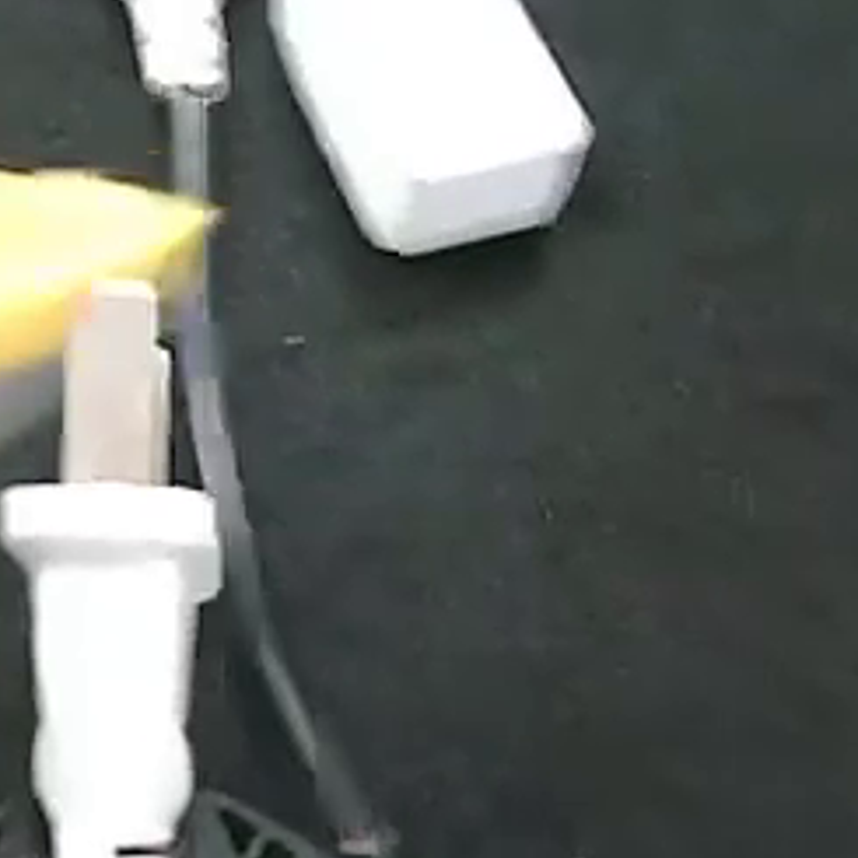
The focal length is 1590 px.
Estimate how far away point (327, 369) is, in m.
0.23
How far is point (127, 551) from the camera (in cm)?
11.5
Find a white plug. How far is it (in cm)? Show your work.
Location: (450, 124)
Endpoints: (312, 125), (525, 19)
Size in pixels = √((525 − 312)² + (125 − 19)²) = 238 px
Physical size ≈ 3.5 cm
Distance = focal length × physical size ÷ size in pixels = 1590 × 3.5 ÷ 238 = 23.4 cm
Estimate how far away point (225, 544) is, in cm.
22.2
